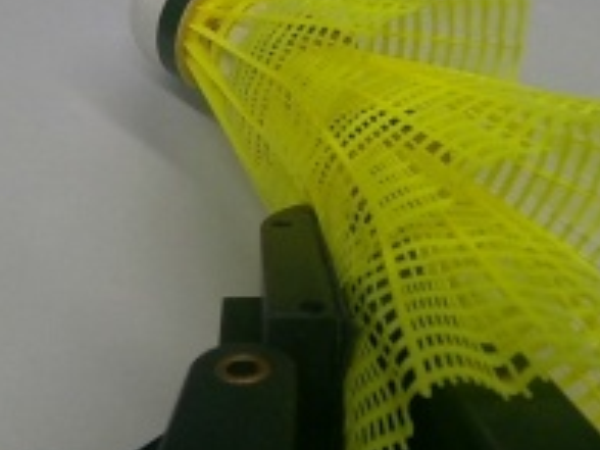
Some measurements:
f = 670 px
- I want to know how far the surface at (463, 350) is from the camera. Answer in cm.
- Approx. 7.2 cm.
- Is the gap between the camera and the surface at (179, 139) smaller than 7.6 cm? True or false?
- False.
- Please identify which of the shuttlecock at (420, 130) and the surface at (136, 280) is nearest the camera.
- The shuttlecock at (420, 130).
- The surface at (423, 405) — depth? Answer in cm.
- Approx. 7.2 cm.
